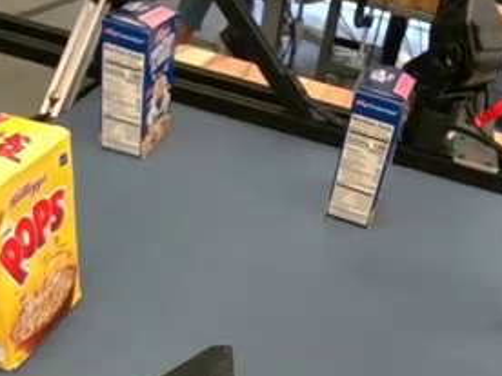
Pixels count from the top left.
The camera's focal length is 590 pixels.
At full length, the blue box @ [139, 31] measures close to 5 inches.
